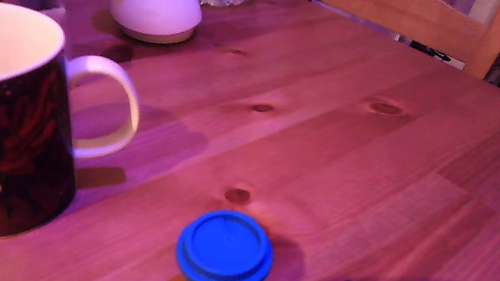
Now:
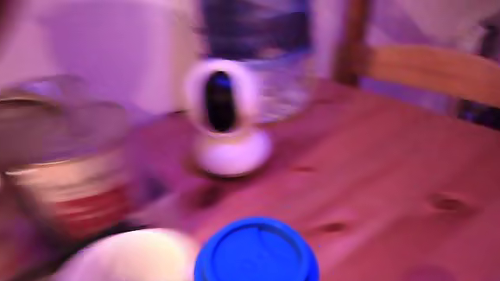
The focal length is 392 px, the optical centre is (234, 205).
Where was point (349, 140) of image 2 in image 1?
[290, 39]
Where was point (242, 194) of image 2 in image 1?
[159, 60]
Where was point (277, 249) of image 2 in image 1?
moved
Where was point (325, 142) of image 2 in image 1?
[264, 35]
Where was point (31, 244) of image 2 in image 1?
out of view
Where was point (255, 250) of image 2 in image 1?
moved
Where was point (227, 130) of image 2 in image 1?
out of view
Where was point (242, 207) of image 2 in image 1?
[157, 71]
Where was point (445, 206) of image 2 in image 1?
[382, 109]
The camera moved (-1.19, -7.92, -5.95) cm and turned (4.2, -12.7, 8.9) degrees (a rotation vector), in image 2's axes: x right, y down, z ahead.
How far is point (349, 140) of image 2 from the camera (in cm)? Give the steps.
Match in image 1: (290, 39)
Lens distortion: small
Without the rotation = (290, 39) rotated by (-4.2, 12.7, -8.9) degrees = (354, 51)
Parallax in y = 51 - 140 = -89 px
Pixels from centre = 51 - 205 = -154 px
Depth = (focal length * move down - pixels from centre * move ahead) / parallax = (392 * (-7.92) - (-154) * (-5.95)) / (-89) = (-3104.64 - 916.3) / (-89) = -4020.94 / (-89) = 45.2 cm
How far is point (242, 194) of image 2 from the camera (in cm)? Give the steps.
Match in image 1: (159, 60)
Lens distortion: small
Without the rotation = (159, 60) rotated by (-4.2, 12.7, -8.9) degrees = (229, 101)
Parallax in y = 101 - 194 = -93 px
Pixels from centre = 101 - 205 = -104 px
Depth = (focal length * move down - pixels from centre * move ahead) / parallax = (392 * (-7.92) - (-104) * (-5.95)) / (-93) = (-3104.64 - 618.8) / (-93) = -3723.44 / (-93) = 40.0 cm
